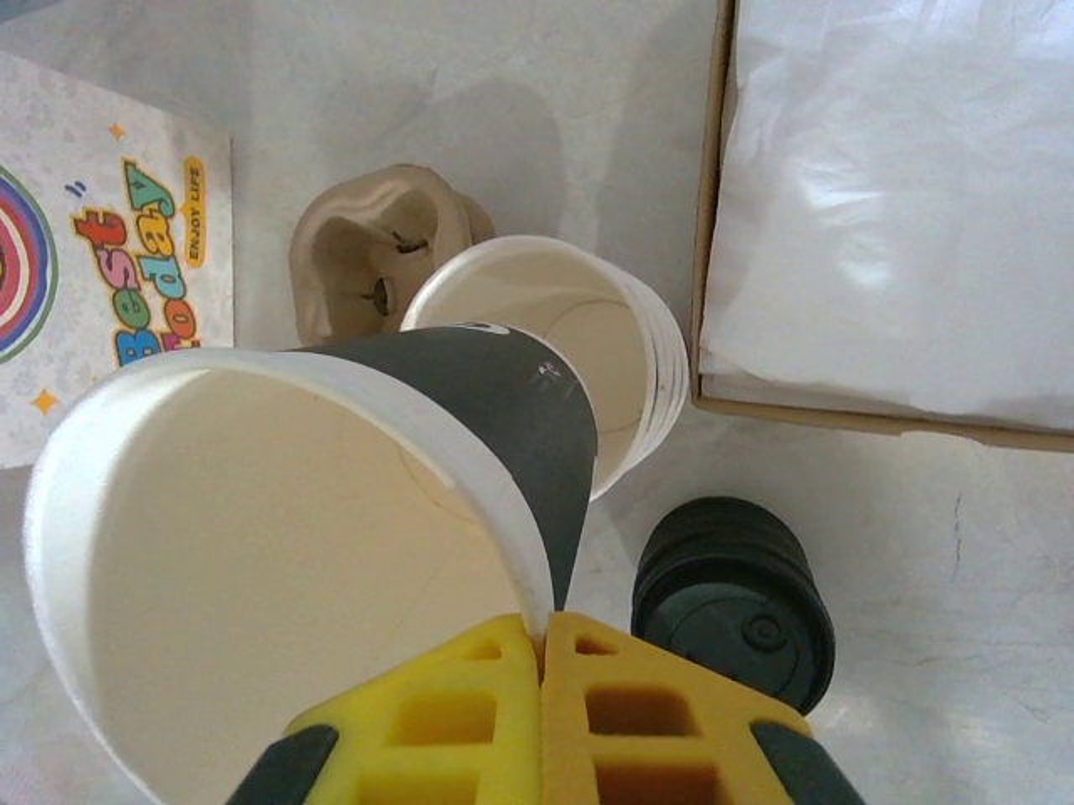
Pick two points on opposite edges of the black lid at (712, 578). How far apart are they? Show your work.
Actual size ≈ 9.1 cm
Opposite edges: (647, 548), (833, 634)
Apparent size = √((833 − 647)² + (634 − 548)²) = 205 px
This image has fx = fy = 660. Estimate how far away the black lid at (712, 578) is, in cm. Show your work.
Distance from the camera = focal length × actual size / apparent size = 660 × 9.1 / 205 = 29.3 cm
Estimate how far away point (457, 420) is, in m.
0.091
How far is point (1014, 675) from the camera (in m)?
0.321
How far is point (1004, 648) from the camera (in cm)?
32.1
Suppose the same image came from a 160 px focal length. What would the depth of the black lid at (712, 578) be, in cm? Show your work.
Distance from the camera = focal length × actual size / apparent size = 160 × 9.1 / 205 = 7.1 cm
